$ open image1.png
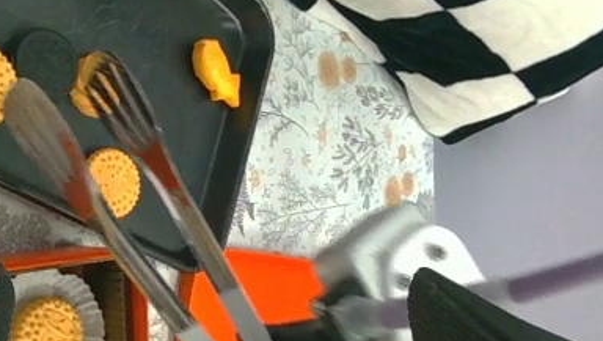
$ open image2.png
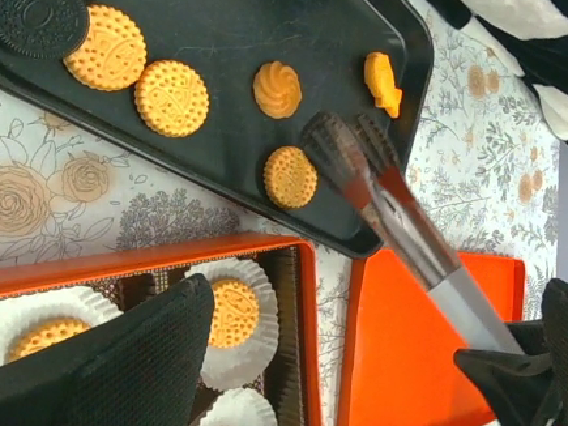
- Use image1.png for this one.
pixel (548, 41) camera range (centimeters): 67
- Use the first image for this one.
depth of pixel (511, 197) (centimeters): 91
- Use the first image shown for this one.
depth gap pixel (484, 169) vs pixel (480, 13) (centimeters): 33
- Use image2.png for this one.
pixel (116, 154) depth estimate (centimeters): 37
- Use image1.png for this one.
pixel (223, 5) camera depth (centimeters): 56
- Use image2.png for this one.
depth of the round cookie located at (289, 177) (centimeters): 44
